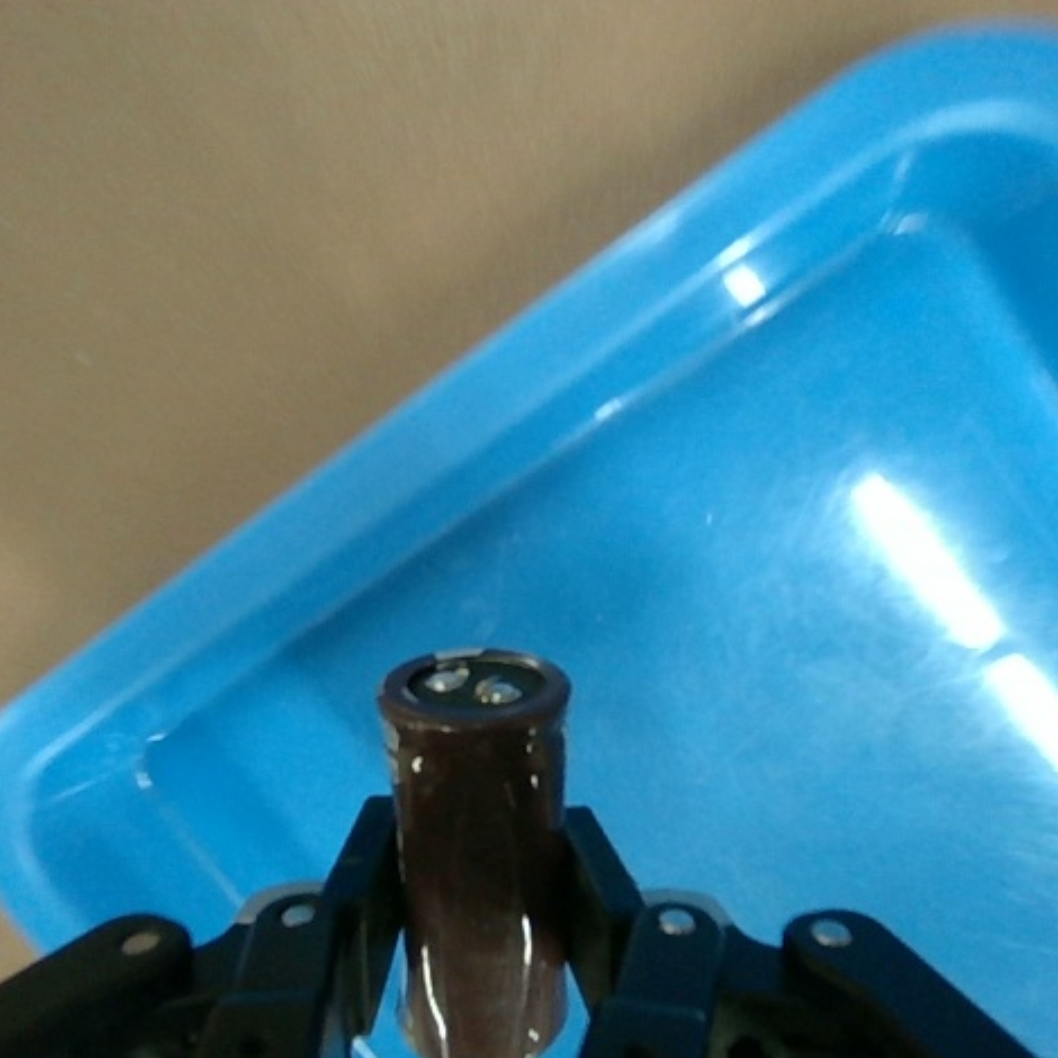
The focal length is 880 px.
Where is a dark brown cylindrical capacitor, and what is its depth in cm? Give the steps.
Position in the image: (473, 719)
Opposite edges: (401, 862), (566, 862)
Apparent size = 566 - 401 = 165 px
Physical size ≈ 2.5 cm
Depth = focal length · physical size / apparent size = 880 · 2.5 / 165 = 13.3 cm
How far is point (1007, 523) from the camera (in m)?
0.170
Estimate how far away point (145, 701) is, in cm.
17.8
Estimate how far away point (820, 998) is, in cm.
10.0
